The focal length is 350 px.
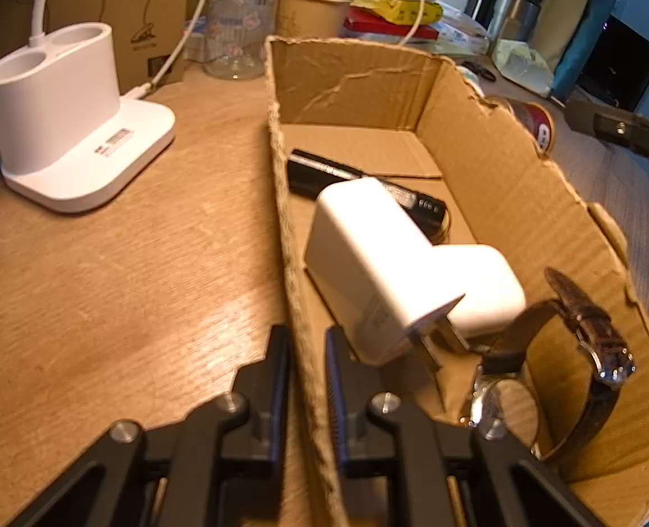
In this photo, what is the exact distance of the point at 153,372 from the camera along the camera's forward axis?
0.112 metres

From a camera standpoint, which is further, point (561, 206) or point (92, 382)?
point (561, 206)

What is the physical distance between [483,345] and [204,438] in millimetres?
124

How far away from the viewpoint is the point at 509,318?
0.446 ft

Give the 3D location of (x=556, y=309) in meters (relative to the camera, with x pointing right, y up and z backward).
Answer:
(0.077, -0.016, -0.095)

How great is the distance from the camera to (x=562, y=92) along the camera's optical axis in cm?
85.8

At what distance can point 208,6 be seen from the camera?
0.210 metres

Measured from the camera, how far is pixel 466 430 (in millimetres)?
75

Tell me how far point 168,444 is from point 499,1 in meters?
0.757

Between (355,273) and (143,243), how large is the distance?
99 millimetres

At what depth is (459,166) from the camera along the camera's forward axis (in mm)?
198

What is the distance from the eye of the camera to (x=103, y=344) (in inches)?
4.40

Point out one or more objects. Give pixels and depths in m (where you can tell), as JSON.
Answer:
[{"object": "black flashlight", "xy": [413, 205]}, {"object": "open cardboard box", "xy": [350, 79], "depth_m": 0.203}, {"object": "white case", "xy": [479, 290], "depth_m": 0.135}, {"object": "white plug adapter", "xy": [372, 264], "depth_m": 0.105}, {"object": "wristwatch", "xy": [598, 332]}]

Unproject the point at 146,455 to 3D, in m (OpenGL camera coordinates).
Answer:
(-0.040, -0.045, -0.062)

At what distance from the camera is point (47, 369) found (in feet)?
0.321

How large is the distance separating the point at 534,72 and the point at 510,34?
4.97 inches

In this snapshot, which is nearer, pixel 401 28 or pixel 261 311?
pixel 261 311

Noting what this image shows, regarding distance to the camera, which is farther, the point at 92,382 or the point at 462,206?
the point at 462,206
